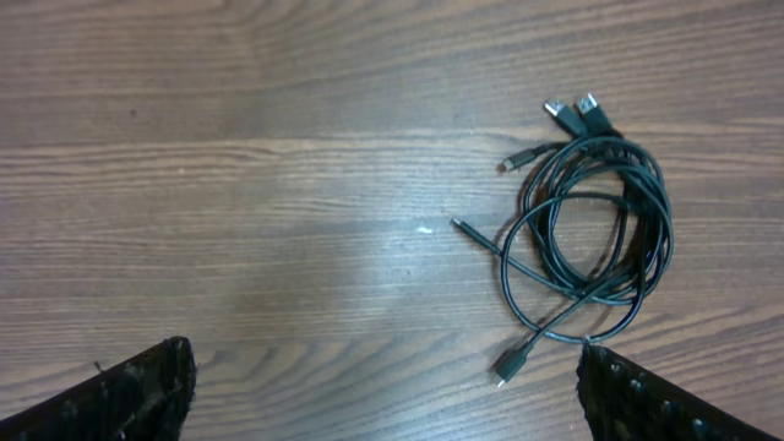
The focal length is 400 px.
The small plug @ (x=594, y=116): lateral and vertical shift needed to align the TCP?
right: 16.8 centimeters, up: 0.5 centimeters
Measured only along the gripper's pointing direction, how far away from the fingertips is the small plug @ (x=594, y=116)?
approximately 26.4 centimeters
